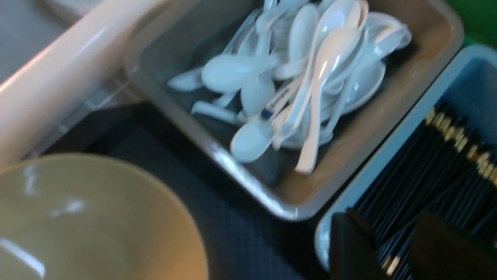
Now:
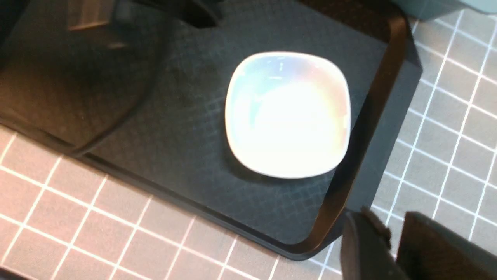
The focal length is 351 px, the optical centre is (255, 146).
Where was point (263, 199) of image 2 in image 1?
out of view
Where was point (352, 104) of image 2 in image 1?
out of view
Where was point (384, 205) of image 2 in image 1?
out of view
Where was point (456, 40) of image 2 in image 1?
out of view
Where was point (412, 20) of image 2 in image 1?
out of view
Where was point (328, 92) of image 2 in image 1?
out of view
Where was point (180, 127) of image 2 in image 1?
out of view
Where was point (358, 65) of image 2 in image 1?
out of view
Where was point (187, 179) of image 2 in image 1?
out of view
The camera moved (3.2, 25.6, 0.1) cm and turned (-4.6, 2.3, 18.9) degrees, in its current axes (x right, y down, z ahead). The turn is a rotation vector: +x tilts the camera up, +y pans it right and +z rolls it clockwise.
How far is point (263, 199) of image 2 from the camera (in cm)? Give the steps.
Match in image 1: out of view, so can't triangulate
Estimated depth ≈ 36.8 cm
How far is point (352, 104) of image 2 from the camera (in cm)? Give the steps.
Match in image 1: out of view, so can't triangulate
Estimated depth ≈ 40.2 cm
